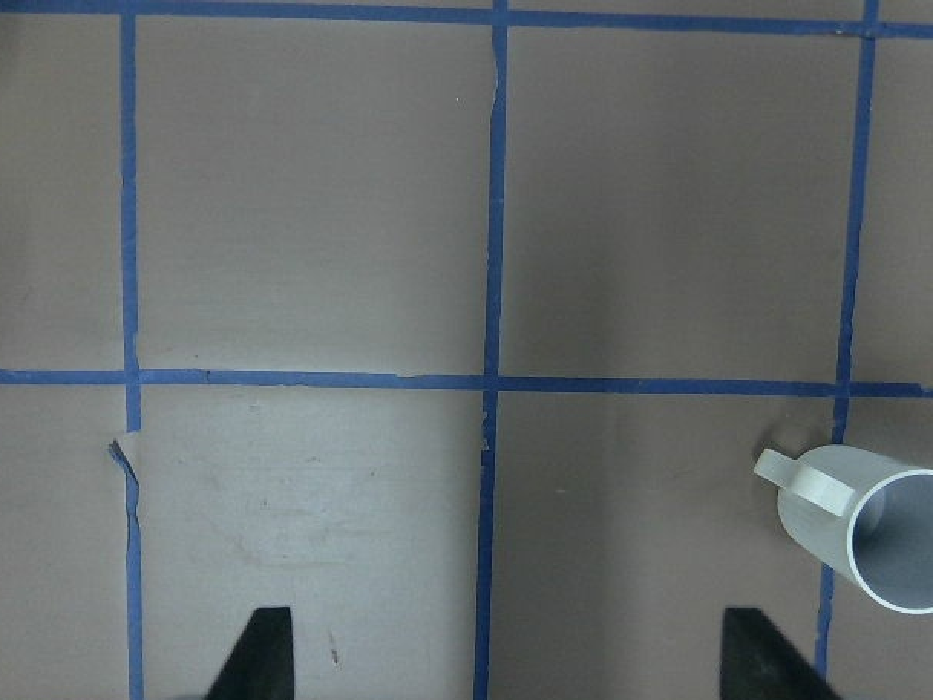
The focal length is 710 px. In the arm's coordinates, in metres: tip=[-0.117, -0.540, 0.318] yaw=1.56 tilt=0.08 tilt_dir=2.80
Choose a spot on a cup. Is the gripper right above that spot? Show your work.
Cup: pixel (857, 506)
Where the gripper would land: (457, 435)
Offset right in the picture ≈ 0.219 m
Offset up in the picture ≈ -0.032 m
Picture right, in the arm's axes = (cos(yaw), sin(yaw)) = (cos(1.56), sin(1.56)) = (0.011, 1.000)
Picture up, in the arm's axes = (-sin(yaw), cos(yaw)) = (-1.000, 0.011)
Move = offset right · picture right + offset up · picture up = 0.219 · (0.011, 1.000) + (-0.032) · (-1.000, 0.011) = (0.034, 0.219) m
Goal = tip + move = (-0.117, -0.540) + (0.034, 0.219) = (-0.083, -0.321) m
Distance to move = √(0.034² + 0.219²) = 0.222 m
Lined up (within 0.02 m)? 0.222 ≥ 0.02, so no
